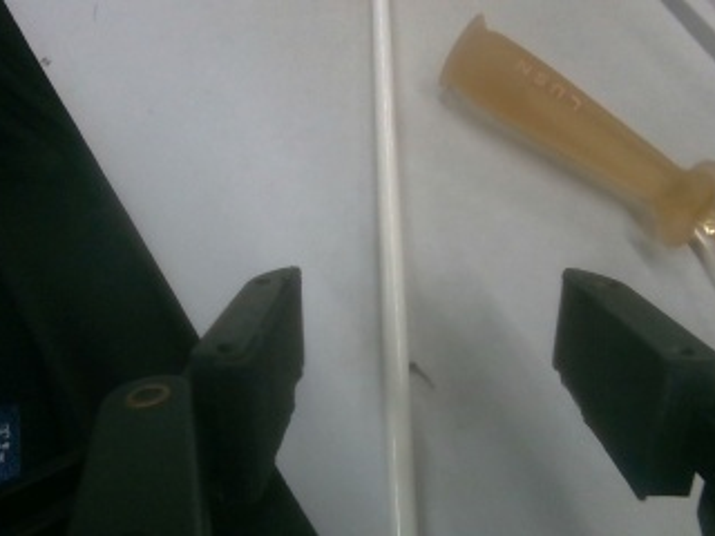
How far back from the spot at pixel <347, 88> is the spot at pixel <1, 182> along the optical axis (meters)?
=> 0.061m
How far away does the spot at pixel <195, 184> sit from the point where this was shot (meters)?
=> 0.147m
Which is closer to the camera if you compare the spot at pixel <164, 126> and the spot at pixel <711, 409>?
=> the spot at pixel <711, 409>
I want to know how far the spot at pixel <195, 184> is from the spot at pixel <267, 378>. (Unit: meters)
=> 0.088m
If I'm looking through this camera, how far away is the spot at pixel <477, 461> (meters)?
=> 0.127m
